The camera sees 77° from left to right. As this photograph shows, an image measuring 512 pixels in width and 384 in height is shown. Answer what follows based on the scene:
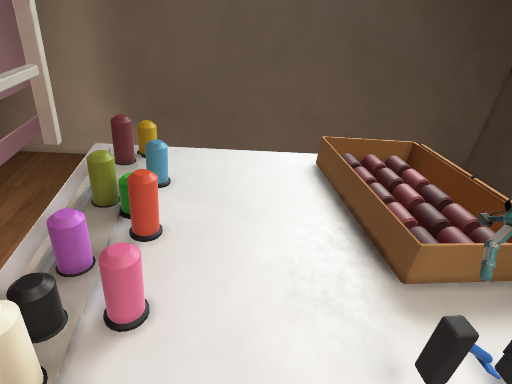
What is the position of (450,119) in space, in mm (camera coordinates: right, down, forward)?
(2224, -829, 3667)

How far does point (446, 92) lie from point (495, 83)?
569 mm

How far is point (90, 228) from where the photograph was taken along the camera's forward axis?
107.1 cm

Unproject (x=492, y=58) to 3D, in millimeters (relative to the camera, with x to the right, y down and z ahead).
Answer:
(2487, -1404, 3372)

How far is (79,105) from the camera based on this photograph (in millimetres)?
3004

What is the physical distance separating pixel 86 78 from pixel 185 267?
104.03 inches

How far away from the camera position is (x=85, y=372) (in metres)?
0.681

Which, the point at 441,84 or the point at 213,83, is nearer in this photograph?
the point at 213,83

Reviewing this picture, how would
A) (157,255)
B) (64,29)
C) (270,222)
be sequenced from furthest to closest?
(64,29) > (270,222) > (157,255)

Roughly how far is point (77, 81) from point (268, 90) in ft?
5.785

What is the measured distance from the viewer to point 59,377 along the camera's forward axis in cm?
66.6

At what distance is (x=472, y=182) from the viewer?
1421 mm

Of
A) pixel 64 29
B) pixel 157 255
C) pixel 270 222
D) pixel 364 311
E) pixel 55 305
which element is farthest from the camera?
pixel 64 29

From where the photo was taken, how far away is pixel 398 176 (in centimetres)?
153.6

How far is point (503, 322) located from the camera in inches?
36.84

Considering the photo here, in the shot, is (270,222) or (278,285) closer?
(278,285)

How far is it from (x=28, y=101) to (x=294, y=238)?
2.993 metres

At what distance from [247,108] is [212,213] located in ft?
7.254

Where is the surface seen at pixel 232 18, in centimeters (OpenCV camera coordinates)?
(-20.7, -153.1, 282.9)

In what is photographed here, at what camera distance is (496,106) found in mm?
3622

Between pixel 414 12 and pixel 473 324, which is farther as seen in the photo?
pixel 414 12

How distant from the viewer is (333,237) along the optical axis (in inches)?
47.43

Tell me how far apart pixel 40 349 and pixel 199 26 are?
278.3 cm
